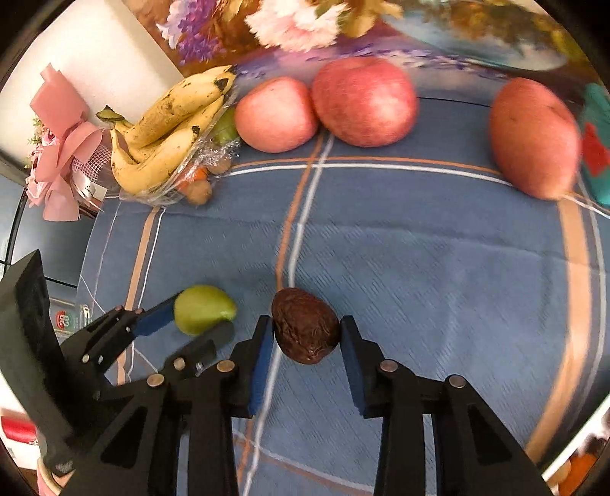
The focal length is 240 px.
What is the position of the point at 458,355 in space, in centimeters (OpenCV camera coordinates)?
(8.5, 5.1, 10.1)

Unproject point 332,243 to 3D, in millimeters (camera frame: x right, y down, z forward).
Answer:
(18, -11, 148)

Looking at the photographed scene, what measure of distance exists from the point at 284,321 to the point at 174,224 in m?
0.20

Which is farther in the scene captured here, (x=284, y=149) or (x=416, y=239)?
(x=284, y=149)

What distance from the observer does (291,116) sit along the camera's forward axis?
15.2 centimetres

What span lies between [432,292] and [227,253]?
0.500ft

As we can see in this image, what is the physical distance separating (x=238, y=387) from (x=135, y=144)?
282 millimetres

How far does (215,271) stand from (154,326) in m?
0.07

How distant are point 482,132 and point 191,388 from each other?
0.778 feet

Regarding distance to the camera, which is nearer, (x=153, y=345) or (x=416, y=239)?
(x=416, y=239)

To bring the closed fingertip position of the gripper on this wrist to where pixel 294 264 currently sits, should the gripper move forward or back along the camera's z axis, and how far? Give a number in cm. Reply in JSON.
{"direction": "forward", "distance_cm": 2.6}

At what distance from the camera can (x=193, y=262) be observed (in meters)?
0.20

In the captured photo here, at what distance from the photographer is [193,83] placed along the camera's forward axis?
0.408 feet

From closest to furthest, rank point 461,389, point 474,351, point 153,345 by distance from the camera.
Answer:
point 461,389
point 474,351
point 153,345

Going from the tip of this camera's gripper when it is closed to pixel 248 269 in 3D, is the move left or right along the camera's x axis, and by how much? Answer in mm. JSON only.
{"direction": "left", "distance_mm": 42}

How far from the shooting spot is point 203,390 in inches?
2.43

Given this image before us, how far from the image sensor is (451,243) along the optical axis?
117mm

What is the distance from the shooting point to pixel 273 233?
0.556 ft

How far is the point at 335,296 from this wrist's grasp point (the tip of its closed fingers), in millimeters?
26

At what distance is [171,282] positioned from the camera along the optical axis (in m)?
0.21

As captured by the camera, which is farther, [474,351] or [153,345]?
[153,345]

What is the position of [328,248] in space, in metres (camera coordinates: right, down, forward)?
(0.016, -0.009, 0.149)

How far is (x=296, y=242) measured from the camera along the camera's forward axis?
0.522ft

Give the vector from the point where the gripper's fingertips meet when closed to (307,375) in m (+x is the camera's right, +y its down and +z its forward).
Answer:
(0.001, 0.034, 0.006)

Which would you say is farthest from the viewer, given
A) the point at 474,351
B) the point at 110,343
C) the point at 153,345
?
the point at 153,345

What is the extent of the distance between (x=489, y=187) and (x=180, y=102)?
237 mm

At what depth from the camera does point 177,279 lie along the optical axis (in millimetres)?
205
